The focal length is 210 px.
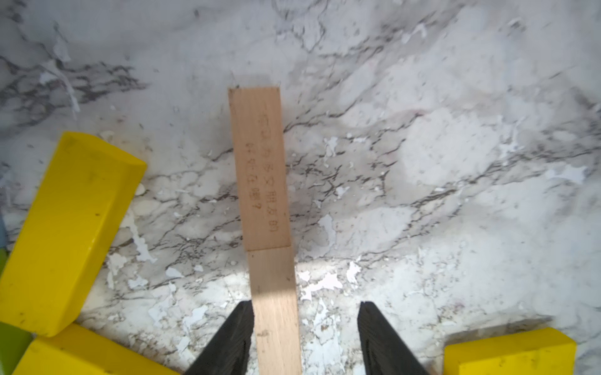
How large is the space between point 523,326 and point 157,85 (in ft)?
0.926

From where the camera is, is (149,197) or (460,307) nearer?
(149,197)

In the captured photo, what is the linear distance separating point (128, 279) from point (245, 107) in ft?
0.368

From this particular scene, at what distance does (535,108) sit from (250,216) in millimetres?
183

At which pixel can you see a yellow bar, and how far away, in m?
(65, 233), 0.098 m

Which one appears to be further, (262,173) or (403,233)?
(403,233)

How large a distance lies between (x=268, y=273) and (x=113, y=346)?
98 mm

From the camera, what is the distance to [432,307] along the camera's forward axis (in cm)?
14.4

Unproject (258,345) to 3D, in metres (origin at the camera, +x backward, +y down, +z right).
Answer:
(-0.113, 0.077, -0.024)

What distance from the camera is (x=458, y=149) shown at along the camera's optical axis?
0.424 feet

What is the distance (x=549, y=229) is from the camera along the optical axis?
0.146 m

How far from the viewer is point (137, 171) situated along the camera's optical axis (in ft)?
0.341

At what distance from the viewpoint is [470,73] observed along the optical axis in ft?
0.405

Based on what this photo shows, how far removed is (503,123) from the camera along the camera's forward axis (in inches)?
5.13

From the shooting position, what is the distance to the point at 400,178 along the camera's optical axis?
0.128 metres

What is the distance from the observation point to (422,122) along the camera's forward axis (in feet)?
0.408

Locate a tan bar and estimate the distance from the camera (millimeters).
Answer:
(276,309), 111 millimeters

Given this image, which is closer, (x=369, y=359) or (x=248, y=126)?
(x=369, y=359)

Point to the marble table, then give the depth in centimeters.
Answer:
[454, 162], 13.0 centimeters

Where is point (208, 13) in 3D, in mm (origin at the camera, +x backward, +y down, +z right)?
(-104, -82, -47)
